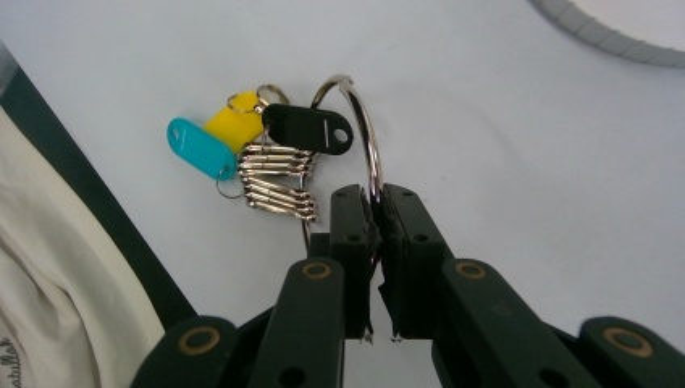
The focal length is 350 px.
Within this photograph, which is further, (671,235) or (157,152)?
(157,152)

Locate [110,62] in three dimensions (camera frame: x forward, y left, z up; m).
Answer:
(0.201, 0.134, 0.076)

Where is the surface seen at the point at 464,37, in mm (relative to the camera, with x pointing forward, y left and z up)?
(160, -56, 71)

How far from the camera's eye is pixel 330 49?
174 millimetres

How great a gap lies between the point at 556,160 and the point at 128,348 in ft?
1.09

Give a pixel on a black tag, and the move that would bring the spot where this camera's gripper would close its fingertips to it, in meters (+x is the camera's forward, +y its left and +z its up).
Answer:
(309, 126), offset (0.055, 0.024, 0.038)

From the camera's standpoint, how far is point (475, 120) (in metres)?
0.16

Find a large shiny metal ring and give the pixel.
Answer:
[367,134]

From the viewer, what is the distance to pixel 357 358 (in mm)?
184

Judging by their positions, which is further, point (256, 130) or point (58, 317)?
point (58, 317)

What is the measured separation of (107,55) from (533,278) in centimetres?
25.8

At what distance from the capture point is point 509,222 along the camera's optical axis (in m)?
0.16

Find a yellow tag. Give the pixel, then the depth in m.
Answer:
[236,125], 0.182 m

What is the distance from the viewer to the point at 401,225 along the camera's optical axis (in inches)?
3.45

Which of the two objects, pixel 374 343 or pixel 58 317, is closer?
pixel 374 343

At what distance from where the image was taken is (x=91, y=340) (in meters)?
0.27

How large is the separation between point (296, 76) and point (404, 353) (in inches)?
5.96

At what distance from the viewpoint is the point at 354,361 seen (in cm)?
18.5

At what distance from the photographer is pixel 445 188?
0.17 meters

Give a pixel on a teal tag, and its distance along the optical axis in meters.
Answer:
(201,147), 0.182 meters

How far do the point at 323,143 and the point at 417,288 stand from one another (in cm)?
10.5
